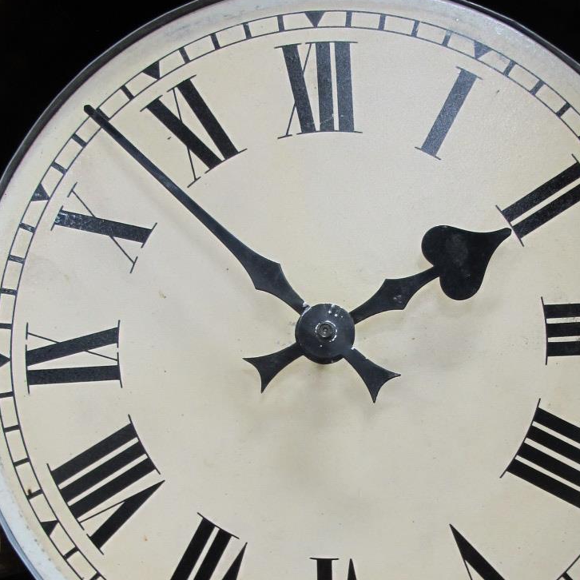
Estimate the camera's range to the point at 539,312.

0.616 m

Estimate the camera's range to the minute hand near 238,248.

0.628 m

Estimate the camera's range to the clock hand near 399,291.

0.624 m

